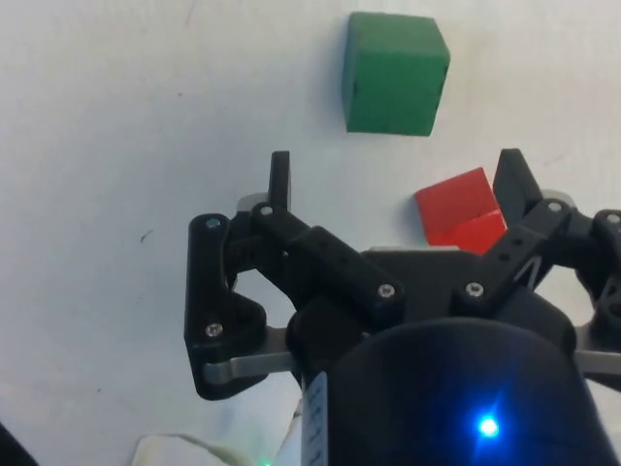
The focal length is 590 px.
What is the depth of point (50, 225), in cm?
43.4
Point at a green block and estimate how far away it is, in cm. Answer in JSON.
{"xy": [398, 57], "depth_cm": 30.2}
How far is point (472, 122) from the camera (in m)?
0.390
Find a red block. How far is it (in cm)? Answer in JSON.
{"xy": [458, 208], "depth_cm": 39.4}
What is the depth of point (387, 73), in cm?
30.8
